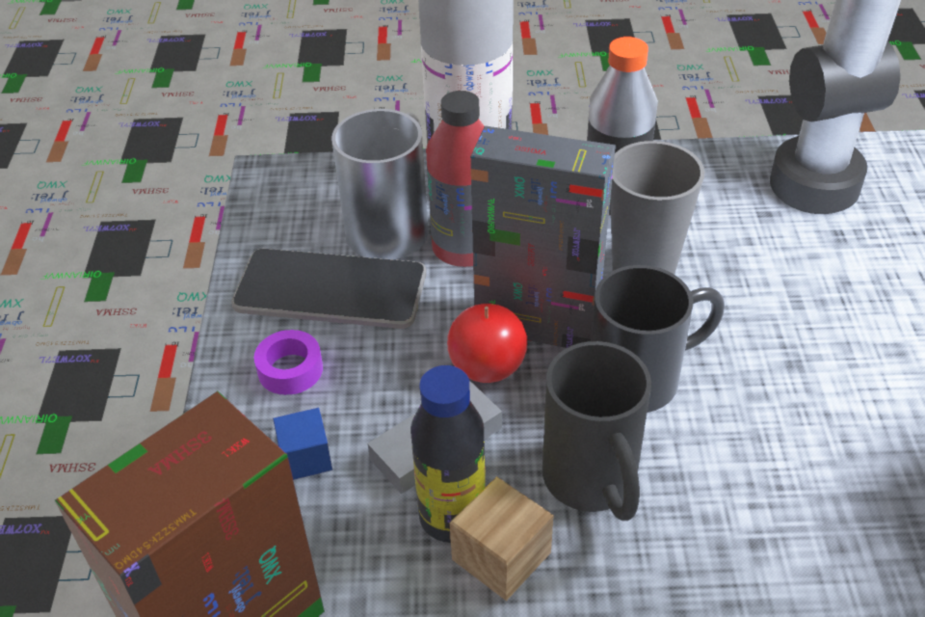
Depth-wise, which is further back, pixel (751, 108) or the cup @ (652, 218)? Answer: pixel (751, 108)
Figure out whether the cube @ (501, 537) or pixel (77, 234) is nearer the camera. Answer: the cube @ (501, 537)
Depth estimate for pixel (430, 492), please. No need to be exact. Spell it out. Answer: twenty-seven inches
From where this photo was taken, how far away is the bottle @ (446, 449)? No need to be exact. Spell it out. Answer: twenty-five inches
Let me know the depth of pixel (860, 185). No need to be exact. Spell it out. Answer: thirty-seven inches
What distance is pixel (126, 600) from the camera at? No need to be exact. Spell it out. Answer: twenty-one inches
